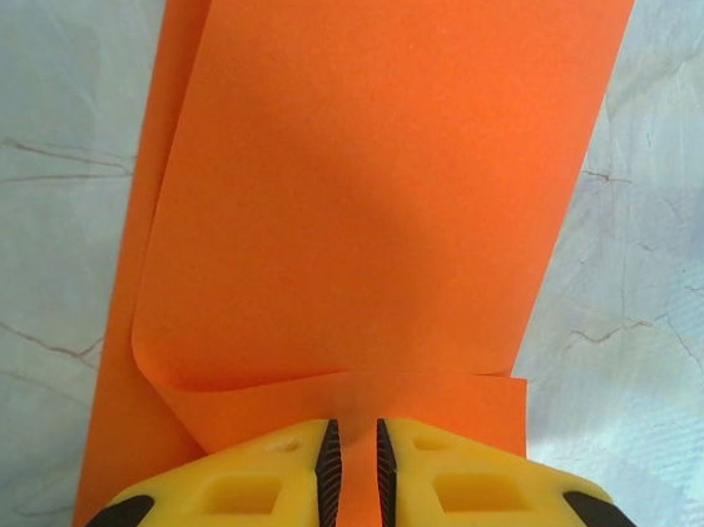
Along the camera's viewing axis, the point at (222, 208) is 7.0 cm out.
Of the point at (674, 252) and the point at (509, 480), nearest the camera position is the point at (509, 480).
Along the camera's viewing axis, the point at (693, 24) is 14.2 cm out.
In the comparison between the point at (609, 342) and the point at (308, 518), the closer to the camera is the point at (308, 518).
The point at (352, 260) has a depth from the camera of 8.6 cm.
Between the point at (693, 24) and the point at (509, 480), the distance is 14.7 cm.
